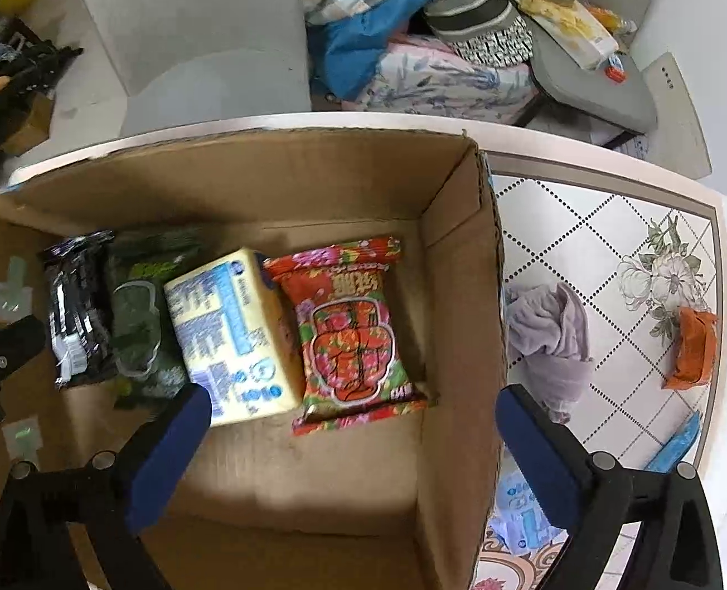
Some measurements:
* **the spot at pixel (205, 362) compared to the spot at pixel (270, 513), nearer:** the spot at pixel (205, 362)
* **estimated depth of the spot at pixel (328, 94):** 0.731 metres
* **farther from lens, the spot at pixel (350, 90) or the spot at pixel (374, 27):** the spot at pixel (350, 90)
